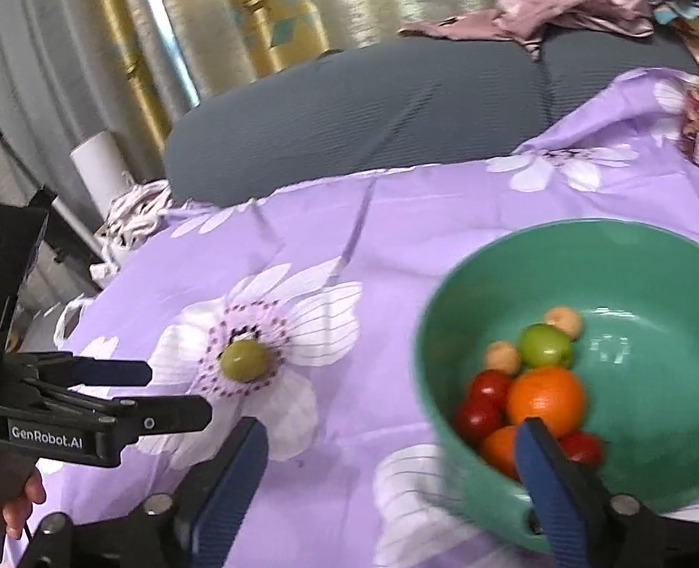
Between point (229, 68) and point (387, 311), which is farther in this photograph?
point (229, 68)

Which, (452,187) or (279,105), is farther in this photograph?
(279,105)

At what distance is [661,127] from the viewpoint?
444mm

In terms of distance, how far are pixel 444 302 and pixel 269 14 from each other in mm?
1041

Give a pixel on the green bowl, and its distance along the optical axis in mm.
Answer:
(688,350), 192 mm

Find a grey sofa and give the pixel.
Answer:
[394,114]

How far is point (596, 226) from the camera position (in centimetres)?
23.6

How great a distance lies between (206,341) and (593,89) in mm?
618

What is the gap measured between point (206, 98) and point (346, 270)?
3.153 feet

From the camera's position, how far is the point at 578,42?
0.470 meters

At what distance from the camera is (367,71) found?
0.615 metres

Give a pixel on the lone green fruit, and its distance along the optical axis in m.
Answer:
(245, 359), 0.320 m

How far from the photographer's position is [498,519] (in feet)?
0.404

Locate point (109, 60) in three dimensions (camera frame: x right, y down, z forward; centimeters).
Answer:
(-83.3, -76.8, 102.6)

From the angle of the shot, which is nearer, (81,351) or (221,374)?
(221,374)

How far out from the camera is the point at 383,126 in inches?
24.67

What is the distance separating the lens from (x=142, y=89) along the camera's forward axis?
1073 millimetres

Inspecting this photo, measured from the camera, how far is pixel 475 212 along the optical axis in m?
0.430

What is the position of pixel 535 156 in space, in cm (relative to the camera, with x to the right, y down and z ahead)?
(24.8, -18.0, 48.9)

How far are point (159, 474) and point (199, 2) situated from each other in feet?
3.926
